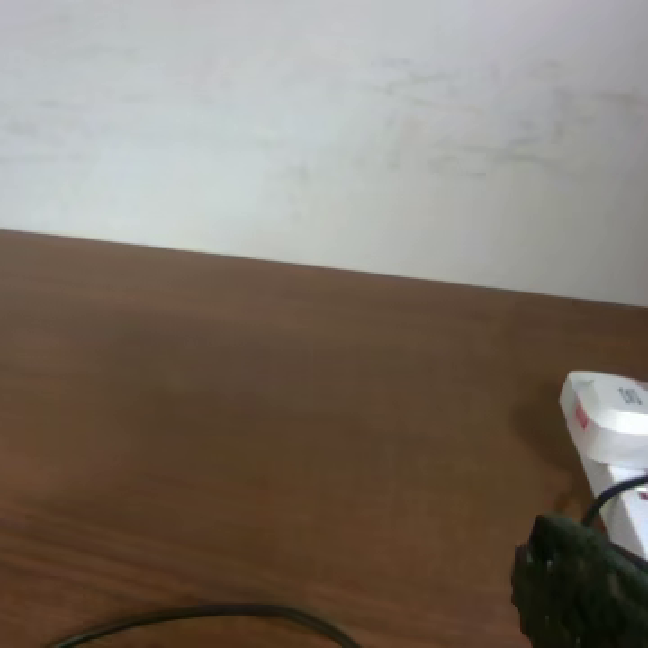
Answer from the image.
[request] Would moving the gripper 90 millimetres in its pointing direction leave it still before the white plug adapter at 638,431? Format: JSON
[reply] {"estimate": true}
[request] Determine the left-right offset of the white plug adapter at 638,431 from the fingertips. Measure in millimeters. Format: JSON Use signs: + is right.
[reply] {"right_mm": 212}
